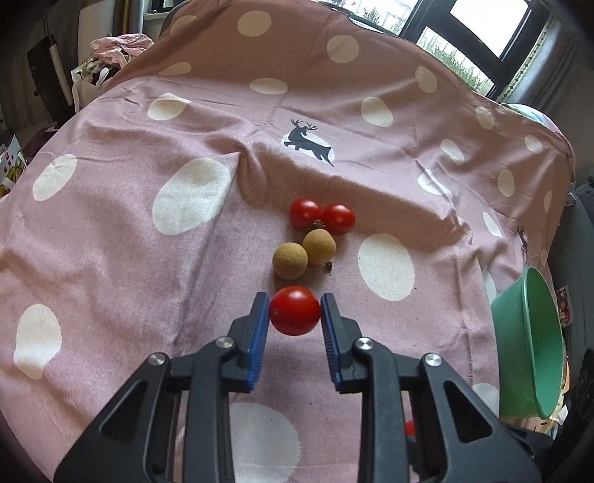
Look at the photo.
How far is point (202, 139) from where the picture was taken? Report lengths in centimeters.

20.3 centimeters

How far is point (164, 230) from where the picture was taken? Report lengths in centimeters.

13.8 centimeters

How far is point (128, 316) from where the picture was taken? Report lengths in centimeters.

10.2 centimeters

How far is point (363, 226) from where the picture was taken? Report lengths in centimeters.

21.6 centimeters

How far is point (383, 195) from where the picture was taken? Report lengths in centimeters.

20.8 centimeters

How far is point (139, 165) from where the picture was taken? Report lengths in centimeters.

17.0 centimeters

